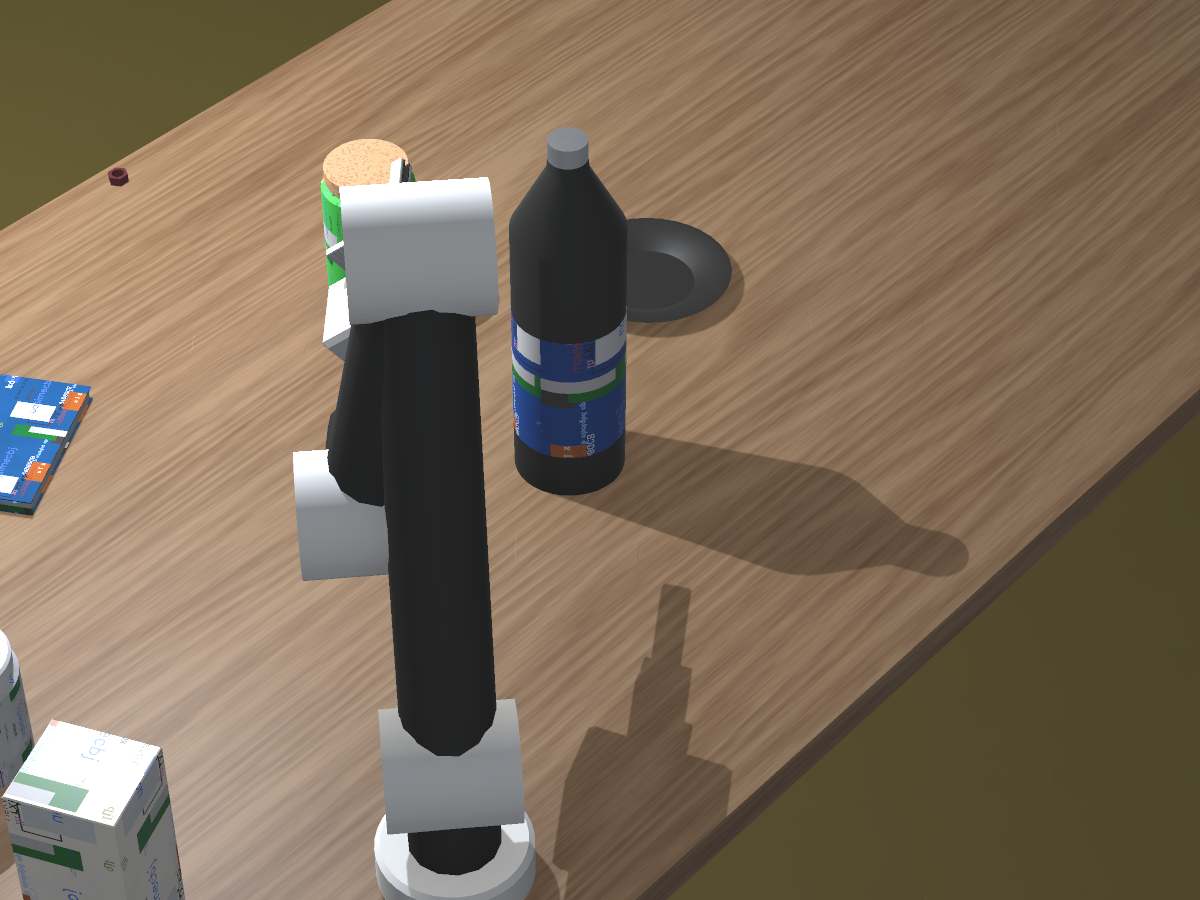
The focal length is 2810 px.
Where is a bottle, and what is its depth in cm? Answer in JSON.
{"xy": [568, 324], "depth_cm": 208.6}
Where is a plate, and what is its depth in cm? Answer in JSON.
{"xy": [672, 270], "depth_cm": 240.6}
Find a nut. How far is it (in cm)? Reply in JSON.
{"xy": [118, 176], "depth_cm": 250.9}
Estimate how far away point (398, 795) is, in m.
1.81
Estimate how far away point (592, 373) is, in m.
2.12
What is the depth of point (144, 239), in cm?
244.3
